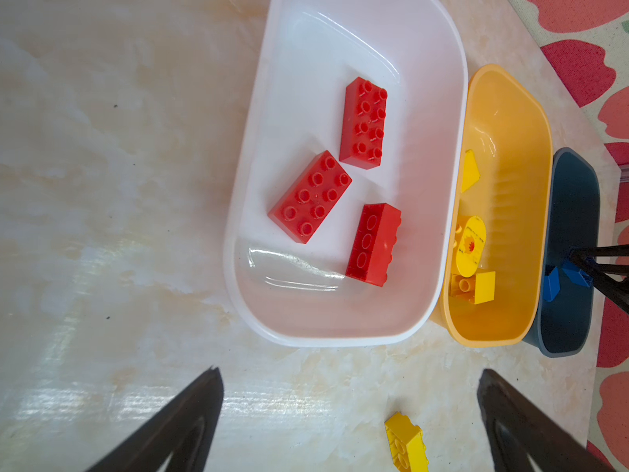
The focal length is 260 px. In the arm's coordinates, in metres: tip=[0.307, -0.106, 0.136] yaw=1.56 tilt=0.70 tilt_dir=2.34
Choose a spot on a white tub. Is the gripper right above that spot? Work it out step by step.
White tub: at (392, 43)
Where the gripper would land: (289, 330)
Offset right in the image ≈ 0.110 m
Offset up in the image ≈ 0.210 m
Image right, in the arm's axes = (cos(yaw), sin(yaw)) = (cos(1.56), sin(1.56)) = (0.011, 1.000)
Image up, in the arm's axes = (-sin(yaw), cos(yaw)) = (-1.000, 0.011)
Move = offset right × image right + offset up × image up = 0.110 × (0.011, 1.000) + 0.210 × (-1.000, 0.011) = (-0.209, 0.112) m
Target = tip + move = (0.307, -0.106) + (-0.209, 0.112) = (0.098, 0.006) m
Distance to move = √((-0.209)² + 0.112²) = 0.237 m
Lined up (within 0.02 m)? 0.237 ≥ 0.02, so no
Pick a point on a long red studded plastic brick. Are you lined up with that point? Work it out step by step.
Long red studded plastic brick: at (311, 197)
Where the gripper would land: (289, 330)
Offset right in the image ≈ 0.032 m
Offset up in the image ≈ 0.076 m
Image right, in the arm's axes = (cos(yaw), sin(yaw)) = (cos(1.56), sin(1.56)) = (0.011, 1.000)
Image up, in the arm's axes = (-sin(yaw), cos(yaw)) = (-1.000, 0.011)
Move = offset right × image right + offset up × image up = 0.032 × (0.011, 1.000) + 0.076 × (-1.000, 0.011) = (-0.076, 0.033) m
Target = tip + move = (0.307, -0.106) + (-0.076, 0.033) = (0.231, -0.073) m
Distance to move = √((-0.076)² + 0.033²) = 0.083 m
Lined up (within 0.02 m)? 0.083 ≥ 0.02, so no
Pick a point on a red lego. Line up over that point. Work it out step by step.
Red lego: at (379, 217)
Where the gripper would land: (289, 330)
Offset right in the image ≈ 0.090 m
Offset up in the image ≈ 0.063 m
Image right, in the arm's axes = (cos(yaw), sin(yaw)) = (cos(1.56), sin(1.56)) = (0.011, 1.000)
Image up, in the arm's axes = (-sin(yaw), cos(yaw)) = (-1.000, 0.011)
Move = offset right × image right + offset up × image up = 0.090 × (0.011, 1.000) + 0.063 × (-1.000, 0.011) = (-0.062, 0.091) m
Target = tip + move = (0.307, -0.106) + (-0.062, 0.091) = (0.245, -0.015) m
Distance to move = √((-0.062)² + 0.091²) = 0.110 m
Already lined up (within 0.02 m)? 0.110 ≥ 0.02, so no
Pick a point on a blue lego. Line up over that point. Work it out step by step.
Blue lego: at (568, 266)
Where the gripper would land: (289, 330)
Offset right in the image ≈ 0.410 m
Offset up in the image ≈ 0.005 m
Image right, in the arm's axes = (cos(yaw), sin(yaw)) = (cos(1.56), sin(1.56)) = (0.011, 1.000)
Image up, in the arm's axes = (-sin(yaw), cos(yaw)) = (-1.000, 0.011)
Move = offset right × image right + offset up × image up = 0.410 × (0.011, 1.000) + 0.005 × (-1.000, 0.011) = (0.000, 0.410) m
Target = tip + move = (0.307, -0.106) + (0.000, 0.410) = (0.307, 0.304) m
Distance to move = √(0.000² + 0.410²) = 0.410 m
Already lined up (within 0.02 m)? 0.410 ≥ 0.02, so no
